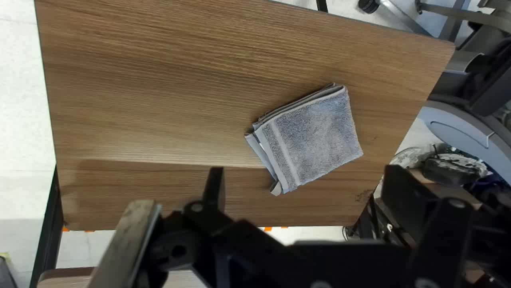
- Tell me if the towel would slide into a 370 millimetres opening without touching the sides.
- Yes
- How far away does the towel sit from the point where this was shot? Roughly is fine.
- 520 millimetres
